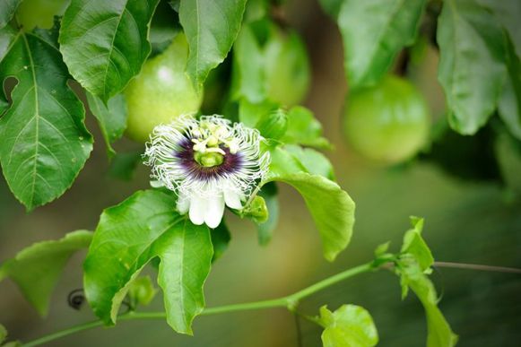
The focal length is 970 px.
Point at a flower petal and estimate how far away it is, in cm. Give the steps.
Position in the image: (214, 211)
Edges: (211, 227), (219, 194)
Span in pixels = sqrt((219 - 211)^2 + (227 - 194)^2) = 34 px
True span: about 1.7 cm
Depth = focal length * true span / span in pixels = 970 * 1.7 / 34 = 48.5 cm
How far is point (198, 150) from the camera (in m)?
0.480
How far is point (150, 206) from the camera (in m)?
0.500
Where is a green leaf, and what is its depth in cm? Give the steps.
Position in the image: (139, 247)
Edges: (94, 235), (205, 278)
Span in pixels = sqrt((205 - 94)^2 + (278 - 235)^2) = 119 px
True span: about 6.0 cm
Depth = focal length * true span / span in pixels = 970 * 6.0 / 119 = 48.9 cm
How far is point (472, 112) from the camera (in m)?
0.590
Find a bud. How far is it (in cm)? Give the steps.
Position in the image: (273, 125)
Edges: (261, 133), (286, 117)
Span in pixels = sqrt((286 - 261)^2 + (133 - 117)^2) = 30 px
True span: about 1.6 cm
Depth = focal length * true span / span in pixels = 970 * 1.6 / 30 = 51.7 cm
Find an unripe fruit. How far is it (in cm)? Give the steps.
Position in the image: (160, 91)
Edges: (134, 139), (186, 39)
Span in pixels = sqrt((186 - 134)^2 + (139 - 39)^2) = 113 px
True span: about 6.4 cm
Depth = focal length * true span / span in pixels = 970 * 6.4 / 113 = 54.9 cm
